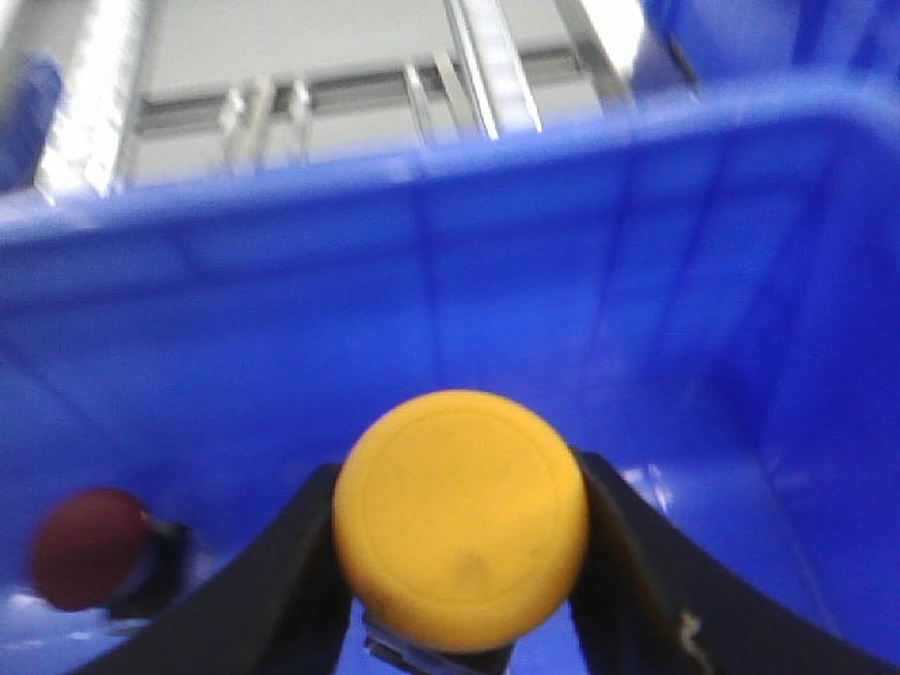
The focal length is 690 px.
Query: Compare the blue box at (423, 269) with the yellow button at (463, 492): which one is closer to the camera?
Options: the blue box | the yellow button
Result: the yellow button
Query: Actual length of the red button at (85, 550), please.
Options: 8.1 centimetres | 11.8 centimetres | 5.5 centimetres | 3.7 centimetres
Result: 5.5 centimetres
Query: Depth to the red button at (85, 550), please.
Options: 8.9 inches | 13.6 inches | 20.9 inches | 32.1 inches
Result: 8.9 inches
